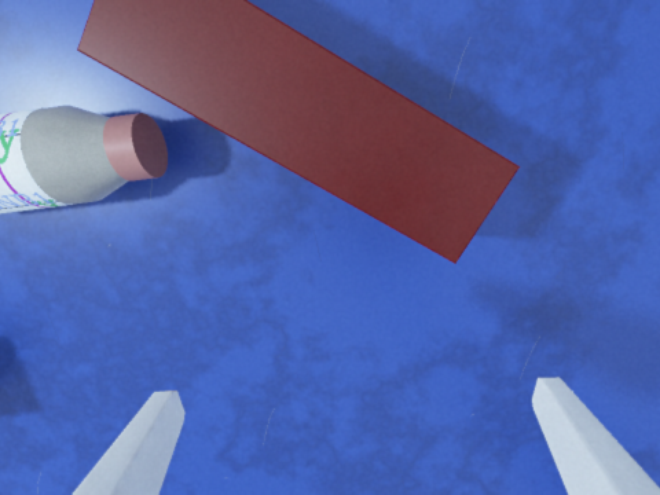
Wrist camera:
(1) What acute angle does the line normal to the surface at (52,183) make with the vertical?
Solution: Roughly 30°
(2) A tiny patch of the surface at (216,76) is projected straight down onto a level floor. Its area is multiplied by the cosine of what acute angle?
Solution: Roughly 0°
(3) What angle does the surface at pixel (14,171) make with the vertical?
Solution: Roughly 80°
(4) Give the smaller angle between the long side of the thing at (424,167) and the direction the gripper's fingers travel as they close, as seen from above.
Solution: Roughly 31°
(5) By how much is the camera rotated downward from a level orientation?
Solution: Roughly 74°
